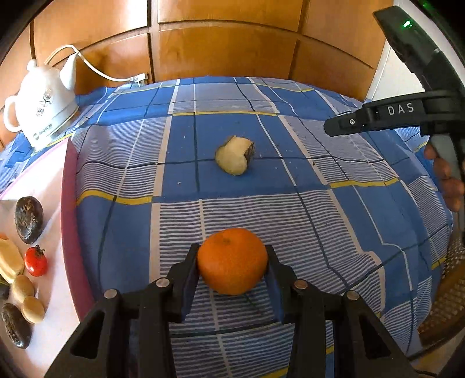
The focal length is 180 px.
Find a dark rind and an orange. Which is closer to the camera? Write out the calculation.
Dark rind: at (249, 152), depth ≈ 16.1 cm
Orange: at (232, 261), depth ≈ 8.7 cm
Comparison: 8.7 < 16.1
Closer to the camera: orange
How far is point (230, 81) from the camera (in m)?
0.34
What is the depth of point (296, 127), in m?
0.24
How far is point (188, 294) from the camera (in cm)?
7.6
